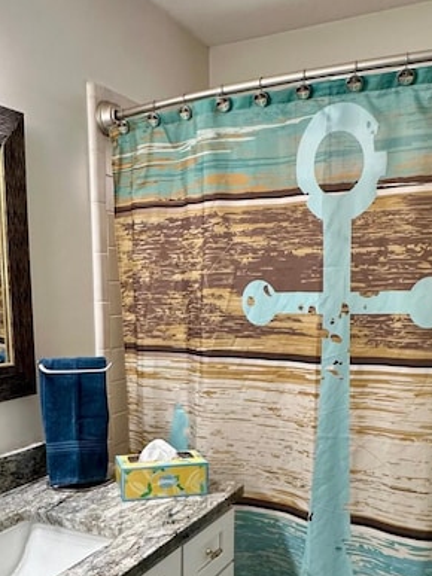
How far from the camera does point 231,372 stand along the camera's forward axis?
1.79 m

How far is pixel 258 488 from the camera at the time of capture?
177 cm

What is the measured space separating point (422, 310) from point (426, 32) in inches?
42.6

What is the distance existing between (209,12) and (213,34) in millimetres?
180

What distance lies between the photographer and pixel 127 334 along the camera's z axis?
1.96 metres

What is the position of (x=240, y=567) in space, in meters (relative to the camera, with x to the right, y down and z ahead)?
(0.08, 0.90, 1.80)

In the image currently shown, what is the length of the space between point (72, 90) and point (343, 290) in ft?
3.21

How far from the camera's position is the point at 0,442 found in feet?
5.08

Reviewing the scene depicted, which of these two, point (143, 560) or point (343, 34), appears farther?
point (343, 34)

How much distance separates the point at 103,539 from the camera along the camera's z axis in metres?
1.32

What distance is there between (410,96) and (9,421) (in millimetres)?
1343

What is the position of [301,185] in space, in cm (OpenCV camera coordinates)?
(23, -26, 173)

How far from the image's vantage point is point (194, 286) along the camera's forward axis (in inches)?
73.2

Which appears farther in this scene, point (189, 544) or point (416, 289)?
point (416, 289)

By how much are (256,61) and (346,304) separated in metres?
1.21

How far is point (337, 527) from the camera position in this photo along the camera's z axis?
166 cm

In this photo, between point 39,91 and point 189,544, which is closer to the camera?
point 189,544

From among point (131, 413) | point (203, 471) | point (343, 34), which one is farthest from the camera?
point (343, 34)

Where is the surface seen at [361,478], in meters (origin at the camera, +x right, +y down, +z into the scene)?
(0.41, 0.54, 1.64)

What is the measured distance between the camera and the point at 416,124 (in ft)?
5.37

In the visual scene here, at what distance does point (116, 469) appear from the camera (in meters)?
1.62

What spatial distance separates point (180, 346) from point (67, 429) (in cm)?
47

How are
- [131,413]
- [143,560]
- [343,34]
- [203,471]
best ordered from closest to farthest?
1. [143,560]
2. [203,471]
3. [131,413]
4. [343,34]
